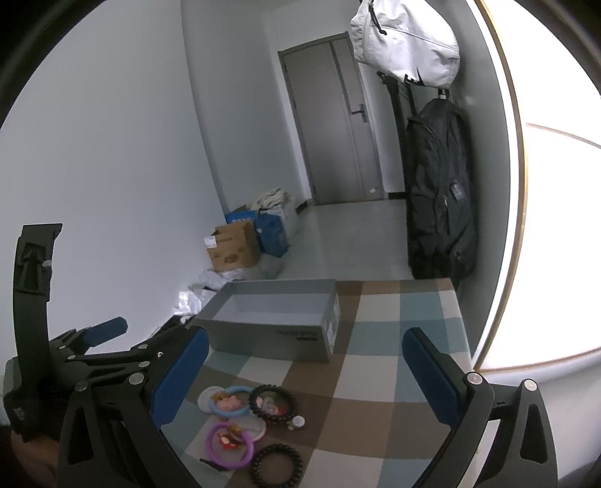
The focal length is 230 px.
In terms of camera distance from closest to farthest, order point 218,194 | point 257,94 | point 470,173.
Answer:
point 470,173
point 218,194
point 257,94

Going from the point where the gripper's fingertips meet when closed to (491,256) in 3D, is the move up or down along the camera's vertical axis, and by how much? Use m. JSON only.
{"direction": "up", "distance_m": 0.044}

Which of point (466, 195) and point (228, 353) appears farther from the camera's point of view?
point (466, 195)

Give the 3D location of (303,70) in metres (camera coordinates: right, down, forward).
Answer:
(-0.040, -2.126, 1.945)

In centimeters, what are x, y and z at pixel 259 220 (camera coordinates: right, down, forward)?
(-29.5, -25.1, 140.6)

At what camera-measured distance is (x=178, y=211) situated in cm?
111.5

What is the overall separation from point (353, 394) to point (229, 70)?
7.080ft

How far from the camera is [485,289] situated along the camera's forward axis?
0.38 m

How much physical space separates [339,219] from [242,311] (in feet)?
5.92

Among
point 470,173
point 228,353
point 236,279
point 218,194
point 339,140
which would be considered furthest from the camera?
point 339,140

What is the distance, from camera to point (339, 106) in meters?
2.06

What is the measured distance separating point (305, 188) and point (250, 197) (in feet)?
3.45

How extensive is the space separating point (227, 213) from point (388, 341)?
1459 mm

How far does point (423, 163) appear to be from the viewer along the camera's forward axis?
394mm

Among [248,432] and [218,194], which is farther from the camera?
[218,194]

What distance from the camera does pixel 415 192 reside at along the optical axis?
0.44m

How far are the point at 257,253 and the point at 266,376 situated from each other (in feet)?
3.67

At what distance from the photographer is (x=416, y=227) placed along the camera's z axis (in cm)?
49.0

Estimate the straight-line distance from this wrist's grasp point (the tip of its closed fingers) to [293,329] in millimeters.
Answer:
122

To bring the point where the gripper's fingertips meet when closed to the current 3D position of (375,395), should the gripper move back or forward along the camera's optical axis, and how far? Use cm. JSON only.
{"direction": "forward", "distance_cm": 7.3}

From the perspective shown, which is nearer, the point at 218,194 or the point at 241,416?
the point at 241,416

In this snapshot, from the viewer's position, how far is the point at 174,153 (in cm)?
104.0

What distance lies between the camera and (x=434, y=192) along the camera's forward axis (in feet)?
1.33

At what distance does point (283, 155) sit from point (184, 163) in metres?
1.30

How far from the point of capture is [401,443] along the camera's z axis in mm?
145

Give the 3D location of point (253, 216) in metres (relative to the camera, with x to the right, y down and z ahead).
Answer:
(-0.328, -0.275, 1.391)

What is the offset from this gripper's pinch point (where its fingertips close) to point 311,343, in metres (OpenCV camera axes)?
(0.005, 0.056, 0.119)
